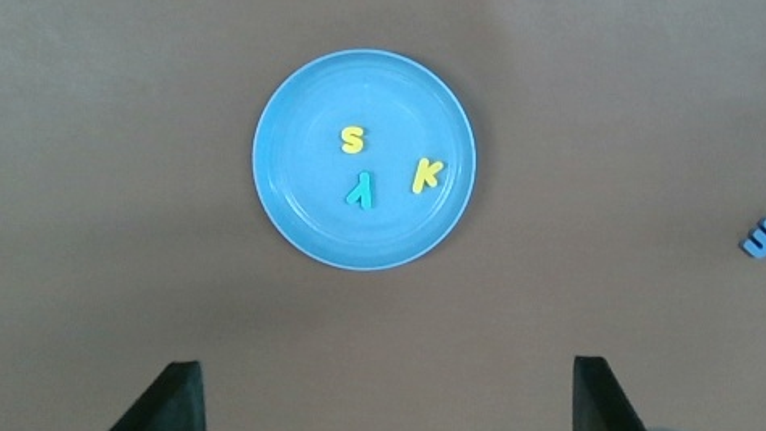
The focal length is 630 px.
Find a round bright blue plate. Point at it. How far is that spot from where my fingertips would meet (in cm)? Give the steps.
Where the fingertips would meet: at (391, 371), depth ≈ 16.4 cm
Round bright blue plate: at (299, 207), depth ≈ 57.3 cm
Forward = object depth - fingertip depth = 57.3 - 16.4 = 40.9 cm
Right of the fingertips ≈ -11.0 cm
Down from the fingertips ≈ 0.4 cm
Total distance = √(forward² + right² + down²) = √(40.9² + (-11.0)² + 0.4²) = 42.4 cm
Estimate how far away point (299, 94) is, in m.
0.560
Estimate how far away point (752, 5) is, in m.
0.572
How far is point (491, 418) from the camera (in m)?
0.605
